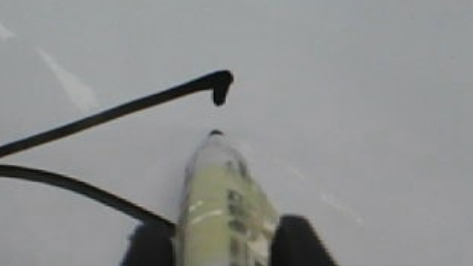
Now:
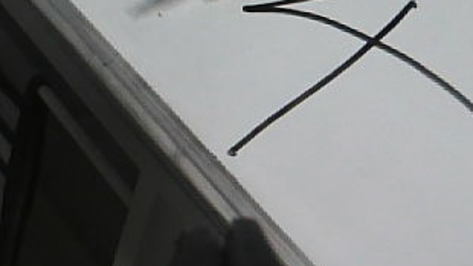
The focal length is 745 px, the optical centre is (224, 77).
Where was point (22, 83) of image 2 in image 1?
out of view
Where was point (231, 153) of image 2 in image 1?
out of view
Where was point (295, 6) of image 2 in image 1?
[18, 159]
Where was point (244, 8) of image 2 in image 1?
out of view
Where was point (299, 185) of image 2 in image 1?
out of view
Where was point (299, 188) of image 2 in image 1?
out of view
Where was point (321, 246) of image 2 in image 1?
out of view
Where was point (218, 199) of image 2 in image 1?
out of view
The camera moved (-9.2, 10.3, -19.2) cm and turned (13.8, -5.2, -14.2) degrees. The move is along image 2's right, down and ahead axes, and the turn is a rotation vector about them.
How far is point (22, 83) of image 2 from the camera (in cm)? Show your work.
Same point in image 1: out of view, so can't triangulate
Depth ~ 60.7 cm
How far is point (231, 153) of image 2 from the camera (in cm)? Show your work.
Same point in image 1: out of view, so can't triangulate
Depth ~ 38.4 cm
